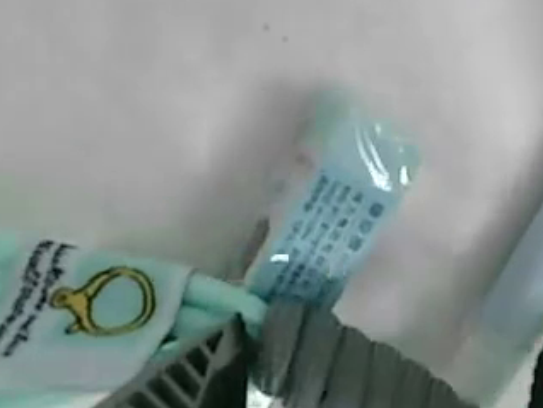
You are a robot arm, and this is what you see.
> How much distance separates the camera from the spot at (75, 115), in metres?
0.153
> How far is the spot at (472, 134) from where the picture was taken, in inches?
6.3
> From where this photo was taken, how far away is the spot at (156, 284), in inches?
5.8
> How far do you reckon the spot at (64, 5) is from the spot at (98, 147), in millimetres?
28
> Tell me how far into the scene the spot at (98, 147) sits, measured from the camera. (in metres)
0.155
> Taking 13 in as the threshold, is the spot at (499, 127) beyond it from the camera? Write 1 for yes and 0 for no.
0
